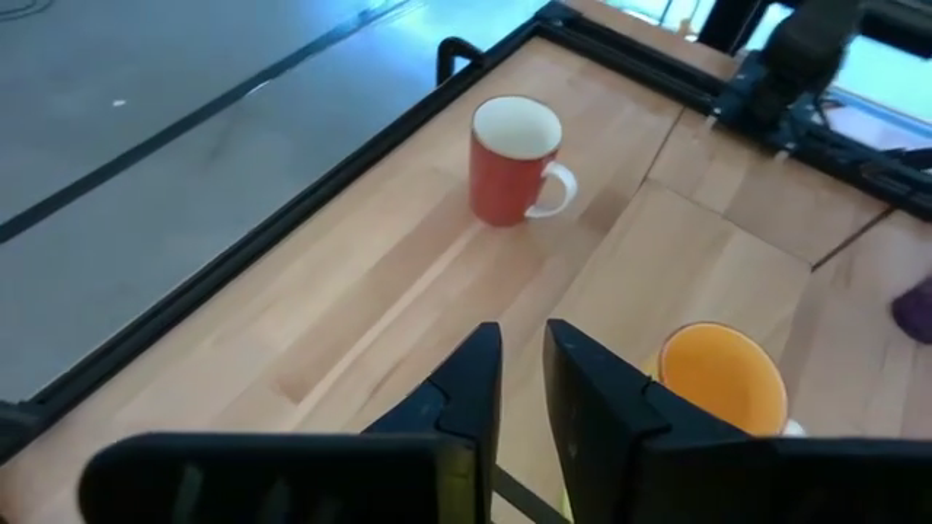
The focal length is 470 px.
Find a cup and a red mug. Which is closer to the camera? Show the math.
Cup: pixel (714, 366), depth ≈ 33.4 cm
Red mug: pixel (516, 140), depth ≈ 45.9 cm
Comparison: 33.4 < 45.9
Answer: cup
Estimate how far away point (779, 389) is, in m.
0.314
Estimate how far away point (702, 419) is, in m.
0.063
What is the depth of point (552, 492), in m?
0.383
